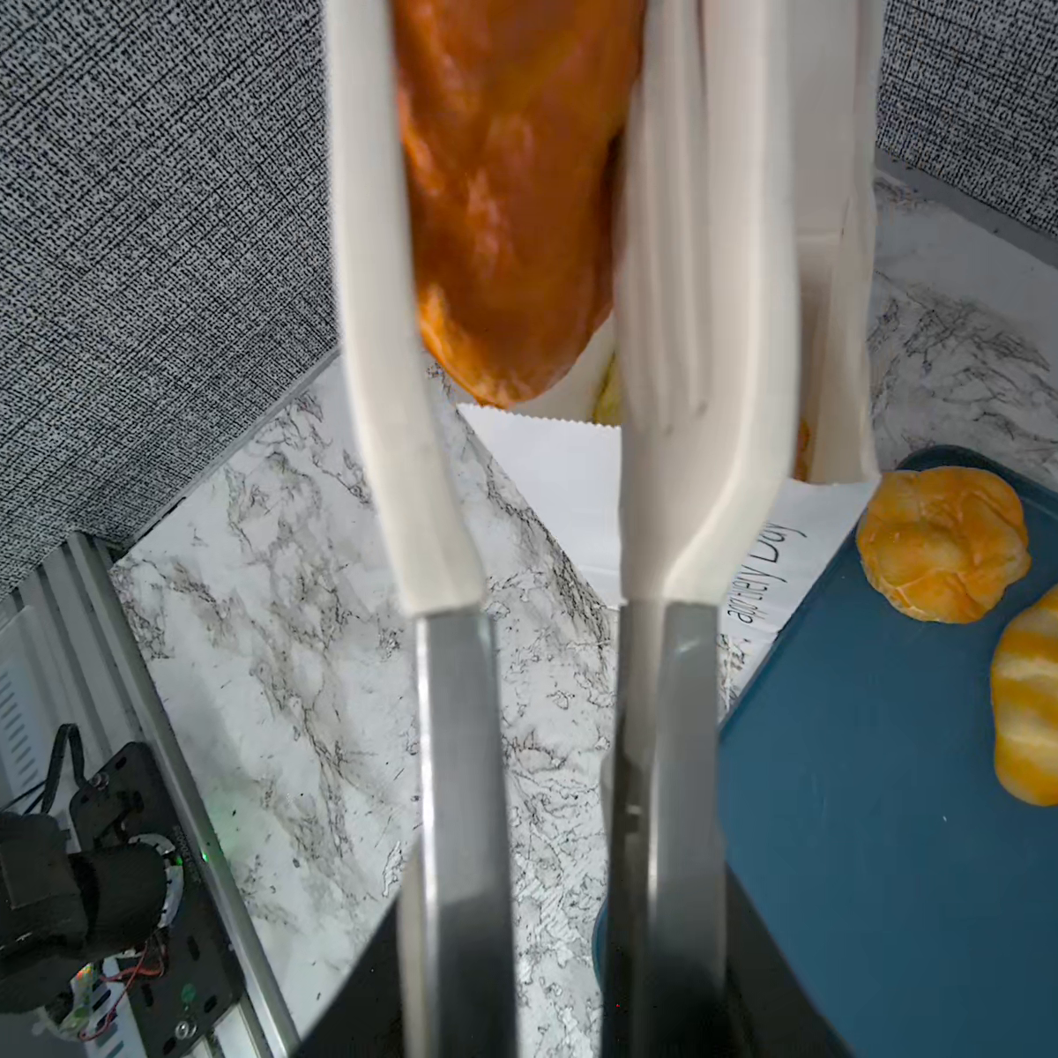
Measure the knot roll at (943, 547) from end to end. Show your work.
Actual span ≈ 8.4 cm
Edges: (936, 468), (950, 622)
Span in the image = √((950 − 936)² + (622 − 468)²) = 155 px
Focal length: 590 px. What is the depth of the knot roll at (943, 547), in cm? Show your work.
Distance = focal length × actual span ÷ span in the image = 590 × 8.4 ÷ 155 = 32.0 cm
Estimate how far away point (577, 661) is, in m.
0.409
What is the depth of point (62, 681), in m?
0.509
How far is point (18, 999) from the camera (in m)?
0.330
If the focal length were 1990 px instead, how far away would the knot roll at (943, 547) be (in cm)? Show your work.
Distance = focal length × actual span ÷ span in the image = 1990 × 8.4 ÷ 155 = 107.8 cm
